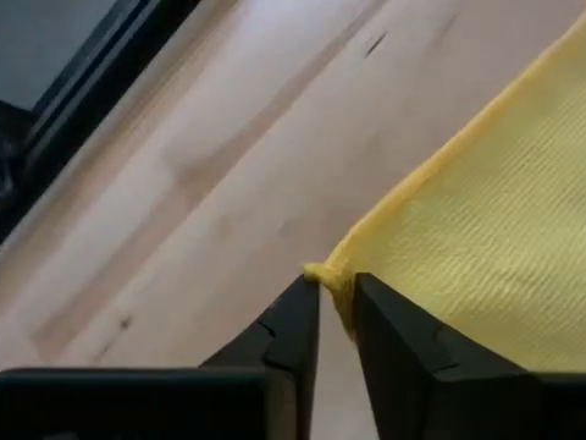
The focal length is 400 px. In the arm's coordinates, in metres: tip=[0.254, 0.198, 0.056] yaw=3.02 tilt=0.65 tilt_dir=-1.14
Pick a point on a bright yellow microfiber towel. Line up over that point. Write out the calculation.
Bright yellow microfiber towel: pixel (530, 236)
Spot straight below the gripper: (387, 295)
Error right in the picture ≈ 0.053 m
Error up in the picture ≈ 0.020 m
Picture right, in the arm's axes = (cos(yaw), sin(yaw)) = (cos(3.02), sin(3.02)) = (-0.993, 0.121)
Picture up, in the arm's axes = (-sin(yaw), cos(yaw)) = (-0.121, -0.993)
Move = error right × picture right + error up × picture up = 0.053 × (-0.993, 0.121) + 0.020 × (-0.121, -0.993) = (-0.055, -0.013) m
Target = tip + move = (0.254, 0.198) + (-0.055, -0.013) = (0.199, 0.185) m
Length of the move = √((-0.055)² + (-0.013)²) = 0.057 m
Lined up already (within 0.02 m)? 0.057 ≥ 0.02, so no
